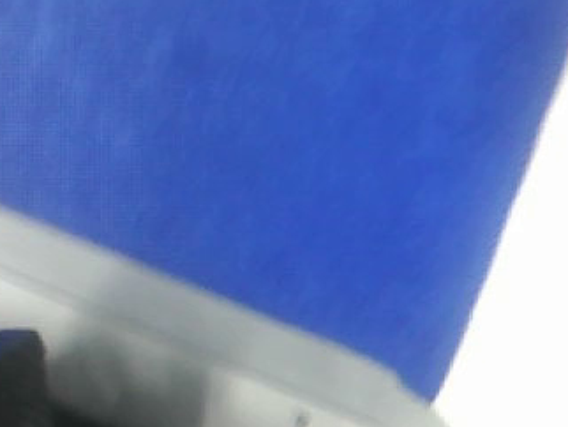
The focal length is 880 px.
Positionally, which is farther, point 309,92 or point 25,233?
point 25,233

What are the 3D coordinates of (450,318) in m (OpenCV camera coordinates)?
(0.055, 0.035, 0.290)

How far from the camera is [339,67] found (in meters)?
0.265

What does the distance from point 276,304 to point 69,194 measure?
0.082 meters

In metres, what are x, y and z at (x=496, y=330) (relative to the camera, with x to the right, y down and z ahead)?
(0.070, 0.039, 0.288)

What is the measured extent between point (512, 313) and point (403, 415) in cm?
27.2

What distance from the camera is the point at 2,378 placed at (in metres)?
0.112

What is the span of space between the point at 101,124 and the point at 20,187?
0.144 feet

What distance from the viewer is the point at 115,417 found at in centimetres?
61.1

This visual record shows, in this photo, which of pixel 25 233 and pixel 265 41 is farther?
pixel 25 233

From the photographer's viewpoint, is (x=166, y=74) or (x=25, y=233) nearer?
(x=166, y=74)

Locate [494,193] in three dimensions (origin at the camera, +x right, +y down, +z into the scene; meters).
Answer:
(0.064, -0.006, 0.266)

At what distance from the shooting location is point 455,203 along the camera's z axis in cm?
27.2

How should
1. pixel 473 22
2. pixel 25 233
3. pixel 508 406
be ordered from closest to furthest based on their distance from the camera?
pixel 473 22
pixel 508 406
pixel 25 233

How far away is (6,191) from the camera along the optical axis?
32.6cm

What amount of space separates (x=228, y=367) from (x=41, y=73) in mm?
305

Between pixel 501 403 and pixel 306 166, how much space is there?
105 millimetres

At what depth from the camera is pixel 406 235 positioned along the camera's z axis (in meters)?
0.282

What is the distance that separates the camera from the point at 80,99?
30.0cm

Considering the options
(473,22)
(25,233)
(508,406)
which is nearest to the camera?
(473,22)

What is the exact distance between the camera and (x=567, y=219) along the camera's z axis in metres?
0.263

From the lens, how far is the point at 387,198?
27.9cm

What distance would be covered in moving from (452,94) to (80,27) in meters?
0.121
